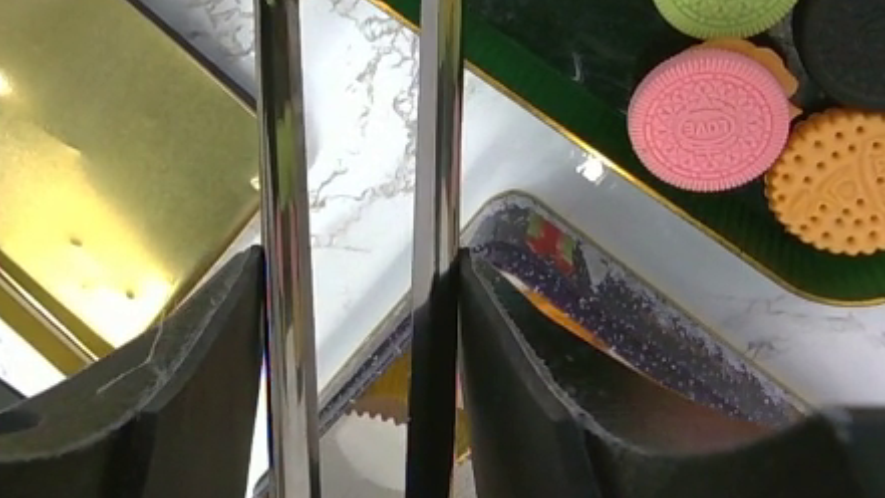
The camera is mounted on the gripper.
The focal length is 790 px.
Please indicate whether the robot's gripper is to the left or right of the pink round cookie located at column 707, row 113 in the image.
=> left
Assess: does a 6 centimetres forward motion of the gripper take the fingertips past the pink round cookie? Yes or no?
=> no
